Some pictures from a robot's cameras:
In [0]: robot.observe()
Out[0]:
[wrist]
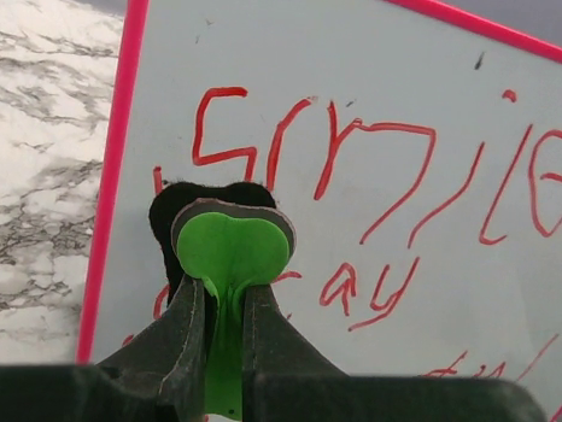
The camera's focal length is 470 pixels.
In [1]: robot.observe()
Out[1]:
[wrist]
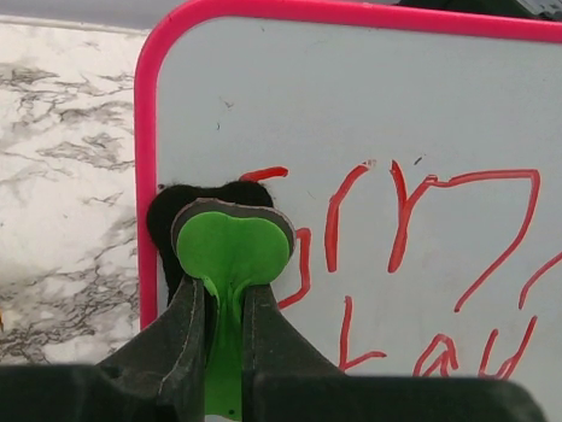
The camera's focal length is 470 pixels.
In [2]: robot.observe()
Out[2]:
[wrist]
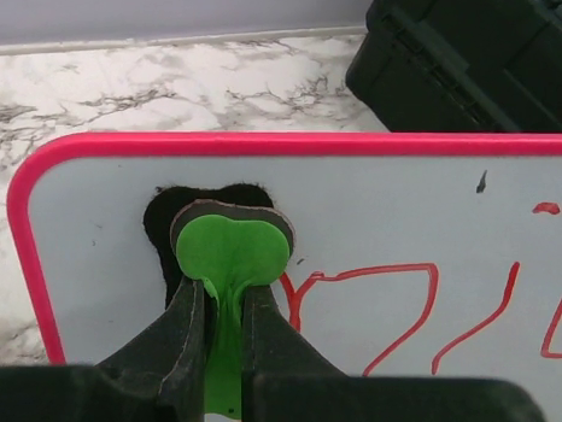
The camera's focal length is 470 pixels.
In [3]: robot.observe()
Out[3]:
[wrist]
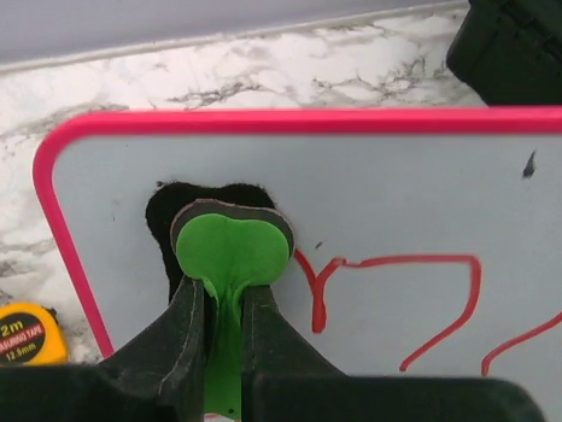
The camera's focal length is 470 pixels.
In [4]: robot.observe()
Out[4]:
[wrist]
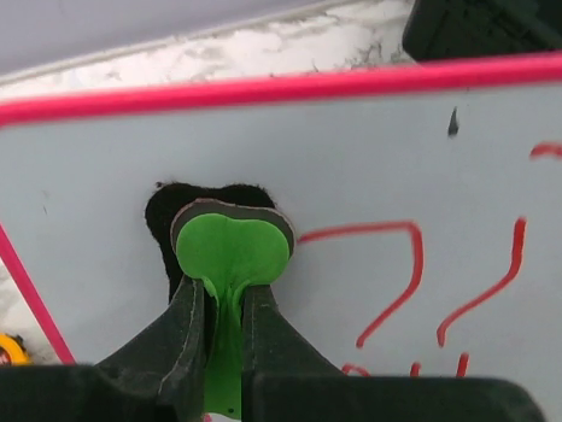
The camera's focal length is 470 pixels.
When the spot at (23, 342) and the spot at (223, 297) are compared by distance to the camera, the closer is the spot at (223, 297).
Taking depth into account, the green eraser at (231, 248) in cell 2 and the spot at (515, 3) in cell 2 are 44.8 centimeters apart.
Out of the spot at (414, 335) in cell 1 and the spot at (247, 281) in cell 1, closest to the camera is the spot at (247, 281) in cell 1.
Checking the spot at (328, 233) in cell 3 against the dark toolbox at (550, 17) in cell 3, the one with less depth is the spot at (328, 233) in cell 3.
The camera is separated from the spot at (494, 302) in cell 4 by 17.7 centimeters.
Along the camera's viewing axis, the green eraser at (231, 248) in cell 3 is 12.8 centimeters out.
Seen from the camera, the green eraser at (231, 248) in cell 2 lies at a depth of 12.8 centimeters.
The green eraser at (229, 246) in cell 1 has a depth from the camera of 12.7 centimeters.
